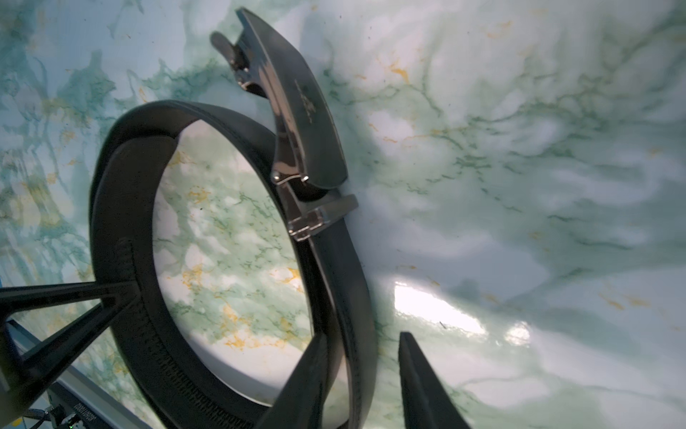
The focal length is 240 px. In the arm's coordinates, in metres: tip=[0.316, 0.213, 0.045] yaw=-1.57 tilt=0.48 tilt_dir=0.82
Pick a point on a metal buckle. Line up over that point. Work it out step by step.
Metal buckle: pixel (268, 64)
Spot straight below the gripper: (371, 317)
Offset right in the image ≈ -0.033 m
Offset up in the image ≈ 0.101 m
Image right, in the arm's axes = (cos(yaw), sin(yaw)) = (cos(-1.57), sin(-1.57)) = (0.001, -1.000)
Image up, in the arm's axes = (-sin(yaw), cos(yaw)) = (1.000, 0.001)
Move = offset right · image right + offset up · image up = -0.033 · (0.001, -1.000) + 0.101 · (1.000, 0.001) = (0.101, 0.033) m
New position = tip + move = (0.316, 0.213) + (0.101, 0.033) = (0.417, 0.246) m
Distance to move = √(0.101² + 0.033²) = 0.106 m
Lined up before the move (within 0.02 m)? 0.106 ≥ 0.02, so no
